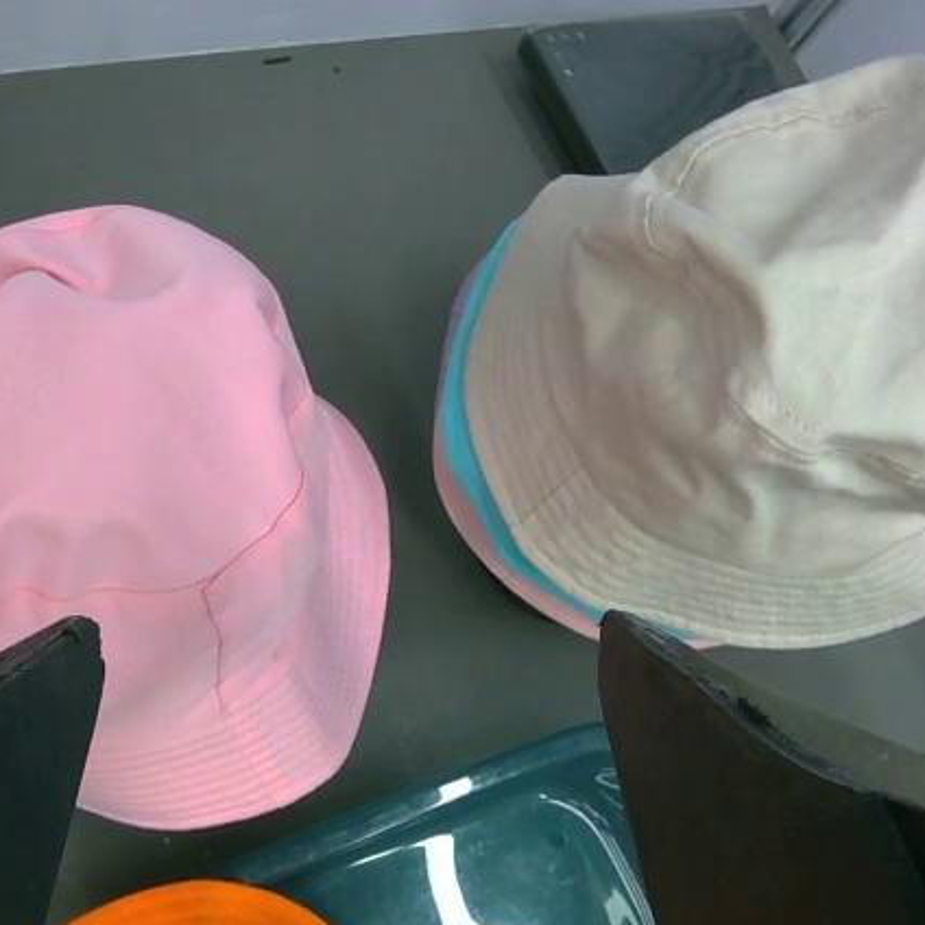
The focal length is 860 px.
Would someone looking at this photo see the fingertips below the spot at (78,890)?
no
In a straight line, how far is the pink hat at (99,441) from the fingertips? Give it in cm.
10.7 centimeters
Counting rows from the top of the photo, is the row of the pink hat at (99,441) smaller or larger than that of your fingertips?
smaller
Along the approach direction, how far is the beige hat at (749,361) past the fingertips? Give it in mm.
134 millimeters
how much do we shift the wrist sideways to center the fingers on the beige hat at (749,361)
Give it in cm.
right by 12.8 centimeters
